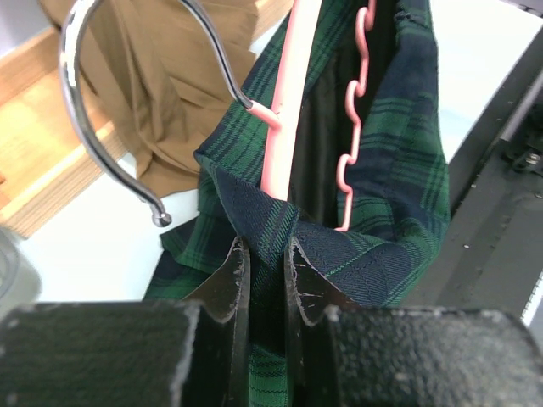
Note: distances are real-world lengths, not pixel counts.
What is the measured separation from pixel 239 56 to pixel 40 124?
0.322 metres

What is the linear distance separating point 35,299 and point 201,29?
0.428m

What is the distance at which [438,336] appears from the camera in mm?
33

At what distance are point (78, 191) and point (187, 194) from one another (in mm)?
149

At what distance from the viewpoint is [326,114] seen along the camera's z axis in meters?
0.239

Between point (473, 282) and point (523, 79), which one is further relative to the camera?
point (523, 79)

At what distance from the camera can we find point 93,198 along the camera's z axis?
1.477 feet

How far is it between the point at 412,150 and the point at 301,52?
148mm

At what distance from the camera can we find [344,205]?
24.1 cm

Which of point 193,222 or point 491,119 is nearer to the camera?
point 193,222

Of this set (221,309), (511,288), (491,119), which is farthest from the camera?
(491,119)

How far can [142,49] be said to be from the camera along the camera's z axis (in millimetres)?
354

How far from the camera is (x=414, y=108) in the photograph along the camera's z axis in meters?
0.243

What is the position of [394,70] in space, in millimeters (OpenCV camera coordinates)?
(85, -96, 233)

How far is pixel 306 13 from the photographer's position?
0.137 metres

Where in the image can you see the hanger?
(284, 128)

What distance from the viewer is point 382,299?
166mm

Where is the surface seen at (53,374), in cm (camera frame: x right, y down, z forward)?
(-2.1, 1.6, 3.1)

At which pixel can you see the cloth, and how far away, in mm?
(399, 169), 249 mm
